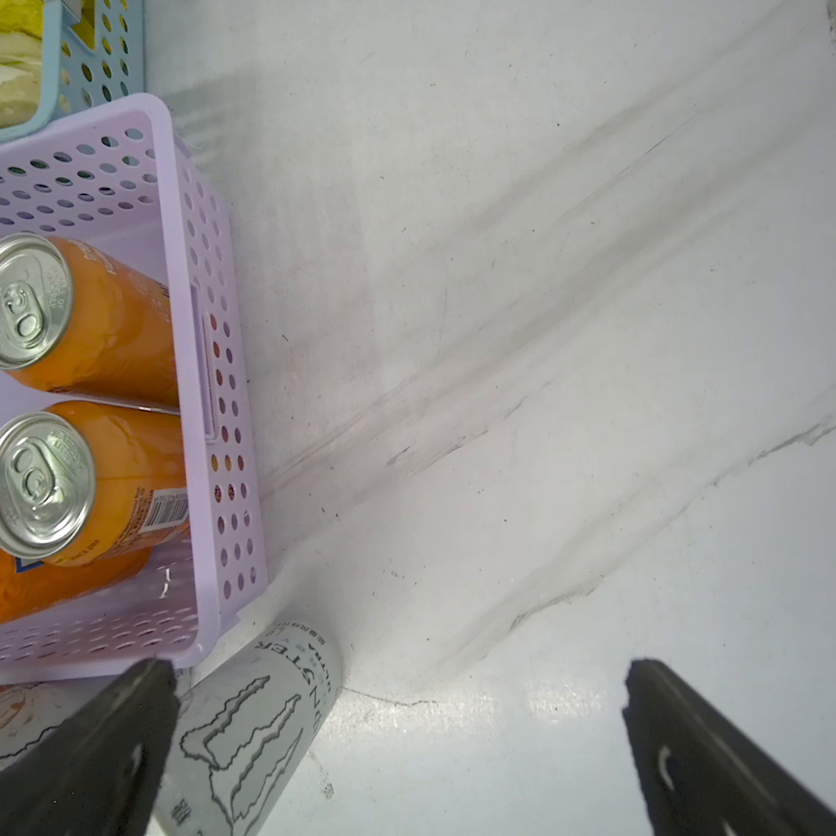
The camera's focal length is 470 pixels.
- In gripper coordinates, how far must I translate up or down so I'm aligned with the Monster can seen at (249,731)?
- Down by 9.2 centimetres.
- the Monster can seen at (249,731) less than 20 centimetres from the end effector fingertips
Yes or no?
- Yes.
